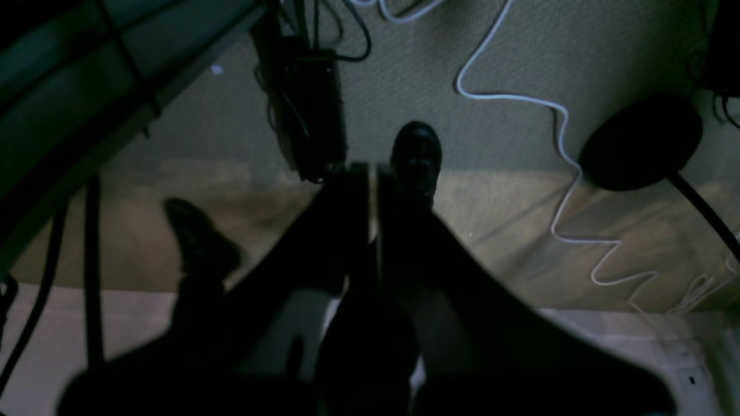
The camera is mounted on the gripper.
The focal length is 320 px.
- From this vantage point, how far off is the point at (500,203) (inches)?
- 24.1 in
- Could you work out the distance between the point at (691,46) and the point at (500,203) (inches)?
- 13.4 in
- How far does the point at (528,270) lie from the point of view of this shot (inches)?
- 29.4 in
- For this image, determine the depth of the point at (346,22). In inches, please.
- 16.3 in
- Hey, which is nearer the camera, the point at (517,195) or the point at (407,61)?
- the point at (407,61)
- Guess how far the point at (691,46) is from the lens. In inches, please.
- 16.7 in
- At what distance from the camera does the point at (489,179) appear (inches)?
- 22.7 in
